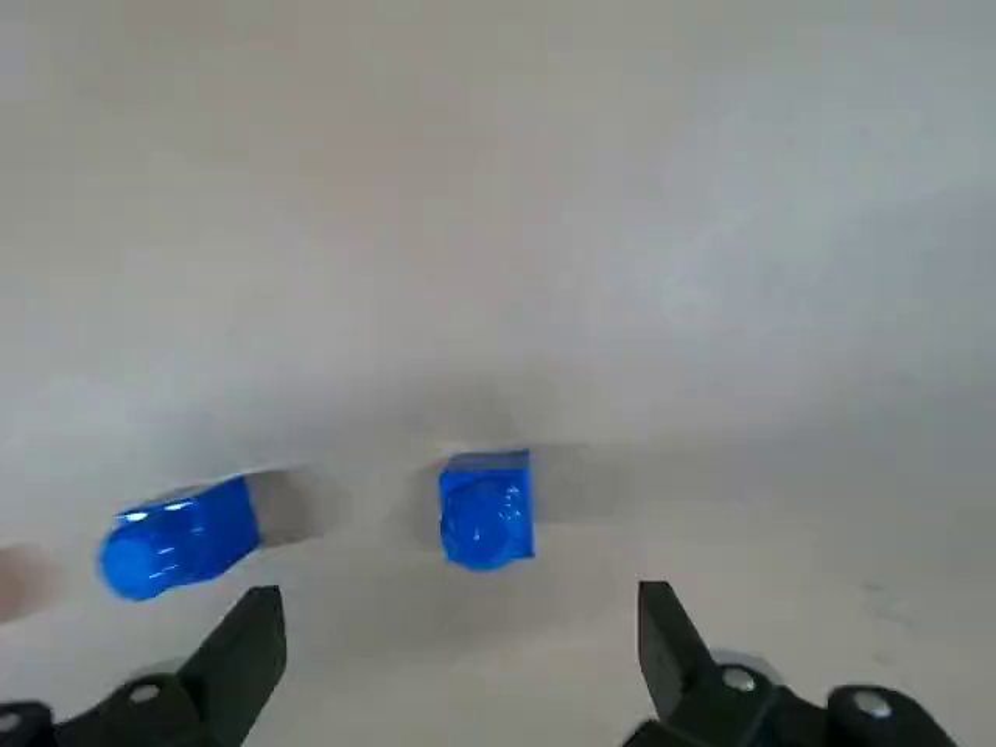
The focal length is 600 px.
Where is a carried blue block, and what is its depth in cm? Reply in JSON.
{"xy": [486, 525], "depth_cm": 22.0}
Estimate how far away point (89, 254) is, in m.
0.283
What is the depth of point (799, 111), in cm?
25.2
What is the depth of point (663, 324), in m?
0.260
